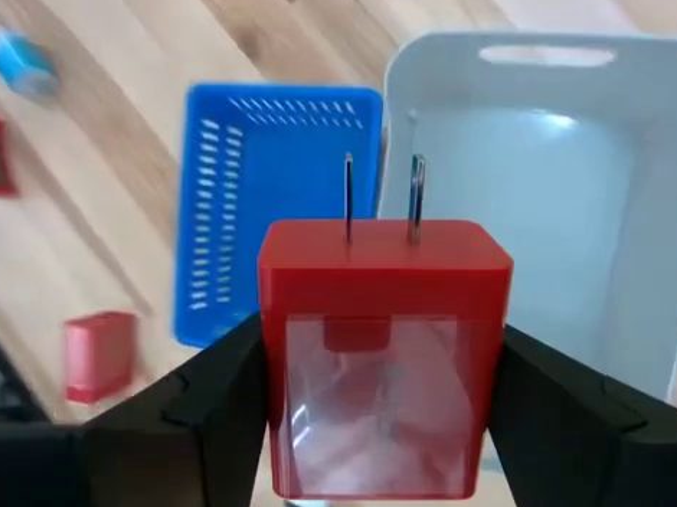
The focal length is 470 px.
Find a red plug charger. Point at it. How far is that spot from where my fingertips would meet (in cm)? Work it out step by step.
Where the fingertips would meet: pixel (375, 334), depth ~ 10.9 cm
Red plug charger: pixel (383, 304), depth ~ 8.1 cm
Ahead = object depth - fingertip depth = 8.1 - 10.9 = -2.8 cm
Right of the fingertips ~ -0.1 cm
Down from the fingertips ~ -1.0 cm
Total distance = sqrt(ahead**2 + right**2 + down**2) = sqrt((-2.8)**2 + (-0.1)**2 + (-1.0)**2) = 3.0 cm
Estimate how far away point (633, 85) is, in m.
0.215
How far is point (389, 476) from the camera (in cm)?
9.5
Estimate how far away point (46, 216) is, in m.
0.373
